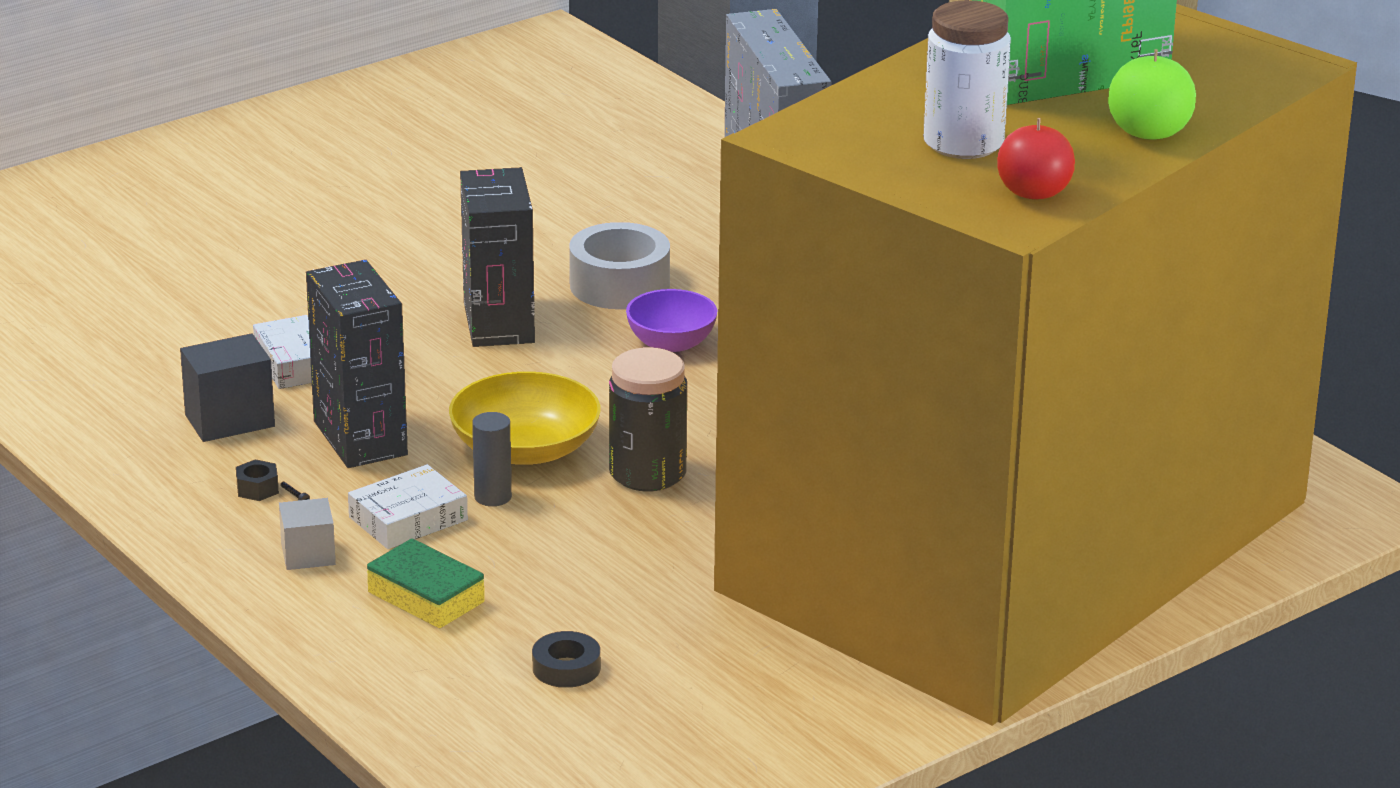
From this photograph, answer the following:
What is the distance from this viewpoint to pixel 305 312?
353.7 centimetres

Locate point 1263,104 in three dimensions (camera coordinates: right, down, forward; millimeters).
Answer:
(487, -250, 2935)

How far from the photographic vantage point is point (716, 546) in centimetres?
306.4

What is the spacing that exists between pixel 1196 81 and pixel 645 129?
3.530ft

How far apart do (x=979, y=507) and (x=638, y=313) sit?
0.758 m

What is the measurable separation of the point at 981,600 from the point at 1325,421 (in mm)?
2354

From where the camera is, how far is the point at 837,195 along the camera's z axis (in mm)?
2795

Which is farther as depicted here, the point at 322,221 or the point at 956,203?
the point at 322,221

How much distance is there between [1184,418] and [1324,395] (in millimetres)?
2252

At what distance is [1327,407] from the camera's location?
202.41 inches

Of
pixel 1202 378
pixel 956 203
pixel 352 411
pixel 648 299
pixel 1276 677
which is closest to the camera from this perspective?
pixel 956 203

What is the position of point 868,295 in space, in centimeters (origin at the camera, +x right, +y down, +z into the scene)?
(14.0, -8.2, 281.5)

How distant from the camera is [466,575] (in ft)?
10.003

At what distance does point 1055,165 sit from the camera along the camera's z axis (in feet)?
8.981

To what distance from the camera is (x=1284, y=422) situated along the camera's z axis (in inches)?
123.60

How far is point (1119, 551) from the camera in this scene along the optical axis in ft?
9.759

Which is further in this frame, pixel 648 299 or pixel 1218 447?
pixel 648 299
